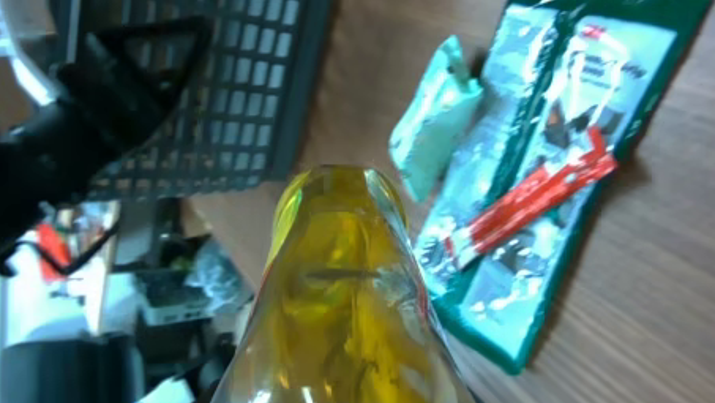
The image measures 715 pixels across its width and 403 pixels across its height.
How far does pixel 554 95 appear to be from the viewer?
14.26 inches

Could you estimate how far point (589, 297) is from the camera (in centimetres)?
34.7

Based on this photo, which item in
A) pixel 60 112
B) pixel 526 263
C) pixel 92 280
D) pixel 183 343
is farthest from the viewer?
pixel 183 343

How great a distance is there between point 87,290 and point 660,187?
8.107 ft

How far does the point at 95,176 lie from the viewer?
1.138 ft

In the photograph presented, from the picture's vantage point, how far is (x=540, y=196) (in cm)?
35.6

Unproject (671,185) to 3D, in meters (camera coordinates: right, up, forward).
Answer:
(0.188, 0.009, 0.310)

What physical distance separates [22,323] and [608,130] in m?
3.751

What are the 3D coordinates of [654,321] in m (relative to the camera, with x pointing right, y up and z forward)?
(0.182, -0.074, 0.314)

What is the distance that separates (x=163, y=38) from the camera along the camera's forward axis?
337 millimetres

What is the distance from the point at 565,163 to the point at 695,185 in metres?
0.074

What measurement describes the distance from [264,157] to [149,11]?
21.2 centimetres

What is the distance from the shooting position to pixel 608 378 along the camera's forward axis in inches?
13.17

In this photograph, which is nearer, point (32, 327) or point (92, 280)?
point (92, 280)

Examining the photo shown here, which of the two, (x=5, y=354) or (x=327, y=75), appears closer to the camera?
(x=327, y=75)

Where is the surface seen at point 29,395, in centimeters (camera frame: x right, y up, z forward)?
(-149.0, -88.1, 224.0)

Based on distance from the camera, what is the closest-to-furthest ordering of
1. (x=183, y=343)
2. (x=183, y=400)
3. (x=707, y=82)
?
(x=707, y=82) < (x=183, y=400) < (x=183, y=343)

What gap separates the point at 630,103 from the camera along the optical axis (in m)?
0.321

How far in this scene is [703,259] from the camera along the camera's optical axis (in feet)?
0.969

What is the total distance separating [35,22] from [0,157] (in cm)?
9.7

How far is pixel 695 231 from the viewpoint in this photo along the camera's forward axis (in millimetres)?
299

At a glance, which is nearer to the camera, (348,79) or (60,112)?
(60,112)
